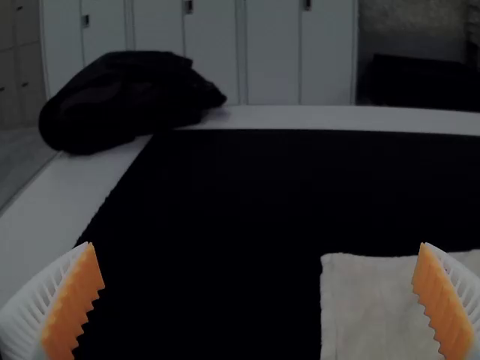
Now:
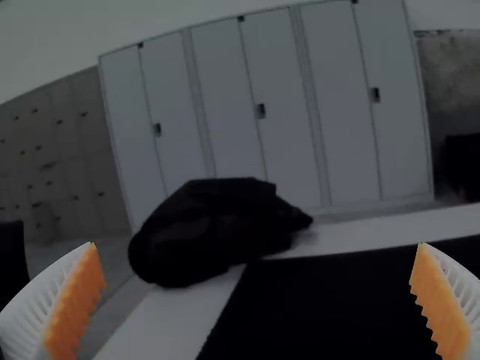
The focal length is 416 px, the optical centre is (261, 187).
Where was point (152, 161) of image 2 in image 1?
[77, 51]
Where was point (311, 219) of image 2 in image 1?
[225, 98]
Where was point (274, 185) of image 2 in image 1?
[190, 60]
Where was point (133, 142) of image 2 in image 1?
[61, 33]
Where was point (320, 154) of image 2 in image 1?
[242, 54]
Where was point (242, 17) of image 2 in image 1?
out of view
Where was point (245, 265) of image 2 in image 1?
[152, 135]
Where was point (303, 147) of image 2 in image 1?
[226, 45]
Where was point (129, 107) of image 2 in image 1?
[62, 0]
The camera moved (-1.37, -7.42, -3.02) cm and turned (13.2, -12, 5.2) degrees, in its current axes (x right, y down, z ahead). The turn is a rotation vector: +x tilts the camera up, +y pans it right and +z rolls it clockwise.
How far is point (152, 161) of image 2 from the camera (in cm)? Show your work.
In image 1: (77, 51)
Lens distortion: too large to triangulate
Depth ≈ 383.2 cm
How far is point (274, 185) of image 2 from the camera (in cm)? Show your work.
In image 1: (190, 60)
Lens distortion: too large to triangulate
Depth ≈ 113.1 cm
